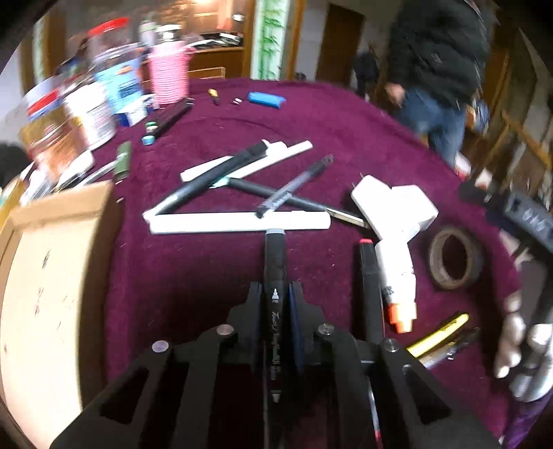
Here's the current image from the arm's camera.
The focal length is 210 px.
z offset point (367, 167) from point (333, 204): 53 mm
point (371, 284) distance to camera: 129 mm
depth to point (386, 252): 137 mm
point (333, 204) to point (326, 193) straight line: 16 mm
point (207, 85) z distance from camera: 433 mm
